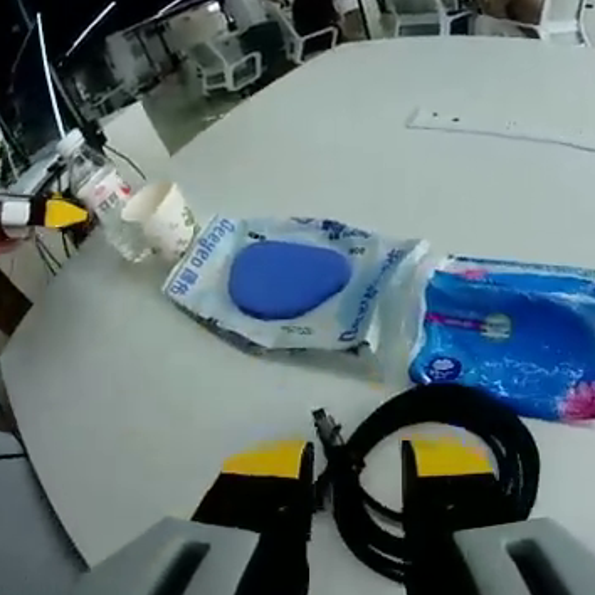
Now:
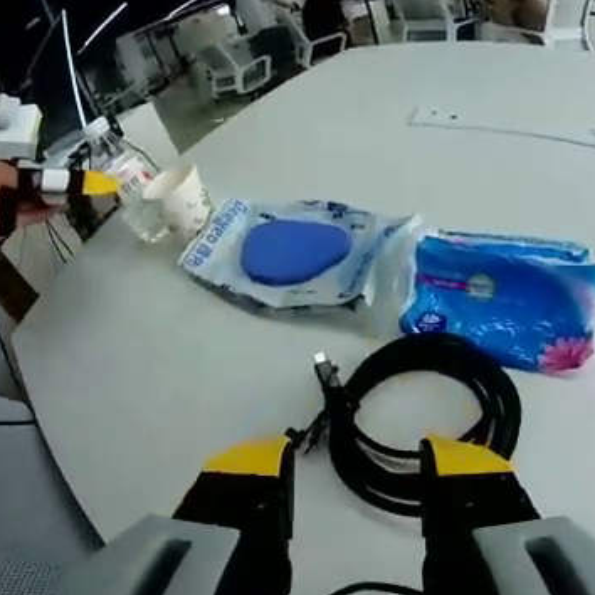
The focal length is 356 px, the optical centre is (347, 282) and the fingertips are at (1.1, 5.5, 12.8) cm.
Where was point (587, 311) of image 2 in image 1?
out of view
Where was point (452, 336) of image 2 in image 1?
[467, 388]
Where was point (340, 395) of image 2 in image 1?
[344, 456]
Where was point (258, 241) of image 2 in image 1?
[247, 265]
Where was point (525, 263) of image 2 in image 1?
[546, 300]
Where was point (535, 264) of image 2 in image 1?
[557, 302]
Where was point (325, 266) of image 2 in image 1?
[322, 297]
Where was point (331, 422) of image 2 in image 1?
[335, 485]
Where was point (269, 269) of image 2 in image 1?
[260, 301]
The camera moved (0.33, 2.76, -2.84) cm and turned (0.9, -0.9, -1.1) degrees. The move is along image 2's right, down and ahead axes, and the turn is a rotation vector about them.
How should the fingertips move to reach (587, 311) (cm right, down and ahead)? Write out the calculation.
Match in image 1: out of view, so can't triangulate
Depth ~ 18.3 cm
Right of the camera ~ 14.8 cm
Down from the camera ~ 1.8 cm
Offset = (right, down, depth) - fingertips = (14.8, 1.8, 18.3) - (1.1, 5.5, 12.8) = (13.7, -3.7, 5.5) cm
Would the fingertips close on that exact spot? no
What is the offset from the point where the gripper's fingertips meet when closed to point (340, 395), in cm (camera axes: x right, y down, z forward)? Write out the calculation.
Match in image 1: (344, 456)
Lens distortion: too large to triangulate
Depth ~ 19.2 cm
Right of the camera ~ -0.4 cm
Down from the camera ~ 6.4 cm
Offset = (right, down, depth) - fingertips = (-0.4, 6.4, 19.2) - (1.1, 5.5, 12.8) = (-1.5, 0.9, 6.4) cm
Would the fingertips close on that exact spot? no
